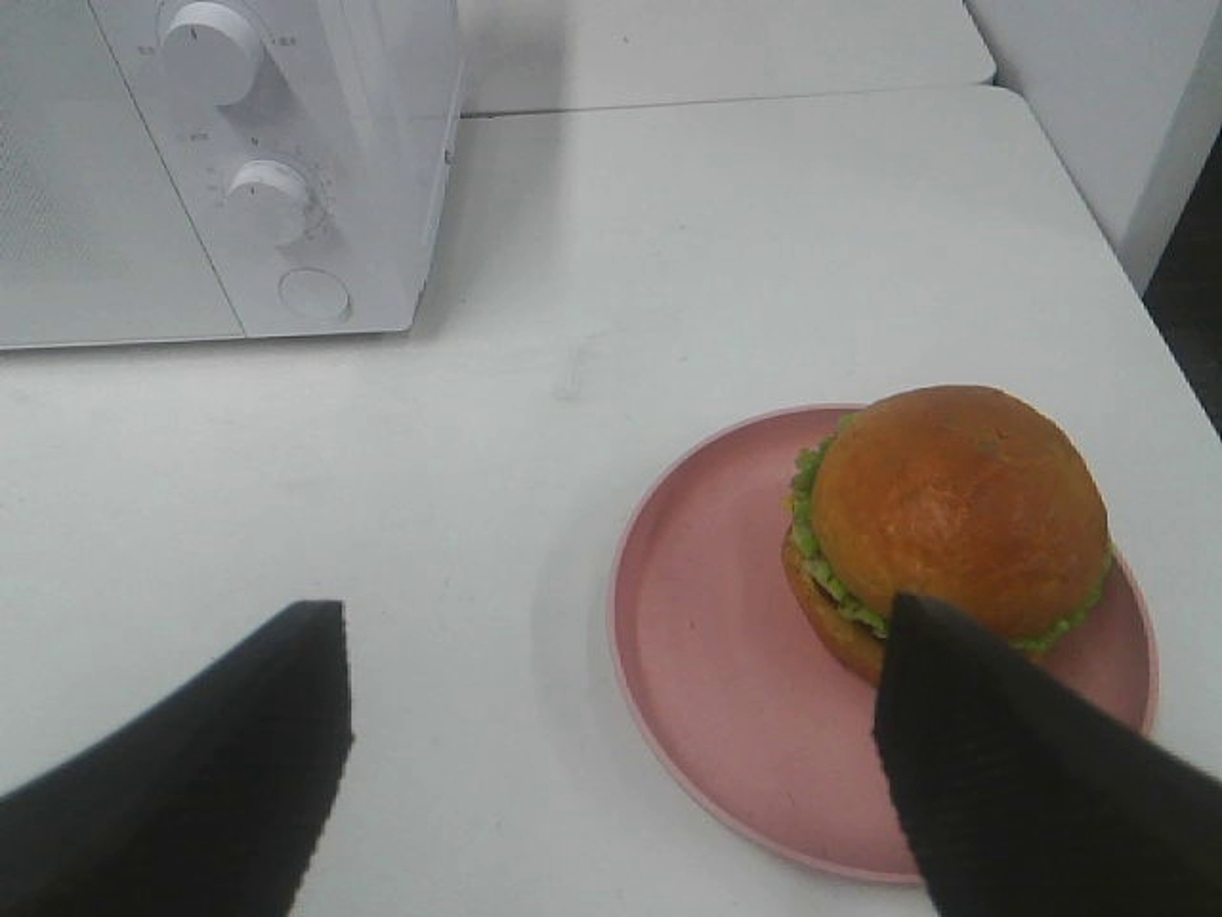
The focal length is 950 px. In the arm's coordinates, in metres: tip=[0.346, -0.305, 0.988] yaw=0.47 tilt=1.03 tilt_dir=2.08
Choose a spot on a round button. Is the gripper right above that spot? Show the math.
Round button: pixel (316, 295)
Where the gripper would land: below the picture
Gap right in the picture ≈ -0.161 m
Gap up in the picture ≈ 0.314 m
Picture right, in the arm's axes = (cos(yaw), sin(yaw)) = (cos(0.47), sin(0.47)) = (0.892, 0.453)
Picture up, in the arm's axes = (-sin(yaw), cos(yaw)) = (-0.453, 0.892)
Move = gap right × picture right + gap up × picture up = -0.161 × (0.892, 0.453) + 0.314 × (-0.453, 0.892) = (-0.286, 0.207) m
Target = tip + move = (0.346, -0.305) + (-0.286, 0.207) = (0.060, -0.098) m
Distance to move = √((-0.286)² + 0.207²) = 0.353 m
Lined up (within 0.02 m)? 0.353 ≥ 0.02, so no
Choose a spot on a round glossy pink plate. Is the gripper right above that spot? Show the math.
Round glossy pink plate: pixel (757, 721)
Where the gripper would land: below the picture
Gap right in the picture ≈ 0.049 m
Gap up in the picture ≈ 0.090 m
Picture right, in the arm's axes = (cos(yaw), sin(yaw)) = (cos(0.47), sin(0.47)) = (0.892, 0.453)
Picture up, in the arm's axes = (-sin(yaw), cos(yaw)) = (-0.453, 0.892)
Move = gap right × picture right + gap up × picture up = 0.049 × (0.892, 0.453) + 0.090 × (-0.453, 0.892) = (0.003, 0.102) m
Target = tip + move = (0.346, -0.305) + (0.003, 0.102) = (0.349, -0.203) m
Distance to move = √(0.003² + 0.102²) = 0.102 m
Lined up (within 0.02 m)? 0.102 ≥ 0.02, so no
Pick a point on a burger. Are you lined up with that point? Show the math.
Burger: pixel (948, 491)
Where the gripper would land: below the picture
Gap right in the picture ≈ 0.109 m
Gap up in the picture ≈ 0.129 m
Picture right, in the arm's axes = (cos(yaw), sin(yaw)) = (cos(0.47), sin(0.47)) = (0.892, 0.453)
Picture up, in the arm's axes = (-sin(yaw), cos(yaw)) = (-0.453, 0.892)
Move = gap right × picture right + gap up × picture up = 0.109 × (0.892, 0.453) + 0.129 × (-0.453, 0.892) = (0.039, 0.164) m
Target = tip + move = (0.346, -0.305) + (0.039, 0.164) = (0.385, -0.141) m
Distance to move = √(0.039² + 0.164²) = 0.169 m
Lined up (within 0.02 m)? 0.169 ≥ 0.02, so no
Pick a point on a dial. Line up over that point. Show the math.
Dial: pixel (270, 199)
Where the gripper would land: below the picture
Gap right in the picture ≈ -0.160 m
Gap up in the picture ≈ 0.302 m
Picture right, in the arm's axes = (cos(yaw), sin(yaw)) = (cos(0.47), sin(0.47)) = (0.892, 0.453)
Picture up, in the arm's axes = (-sin(yaw), cos(yaw)) = (-0.453, 0.892)
Move = gap right × picture right + gap up × picture up = -0.160 × (0.892, 0.453) + 0.302 × (-0.453, 0.892) = (-0.280, 0.197) m
Target = tip + move = (0.346, -0.305) + (-0.280, 0.197) = (0.066, -0.108) m
Distance to move = √((-0.280)² + 0.197²) = 0.342 m
Lined up to begin with (within 0.02 m)? 0.342 ≥ 0.02, so no
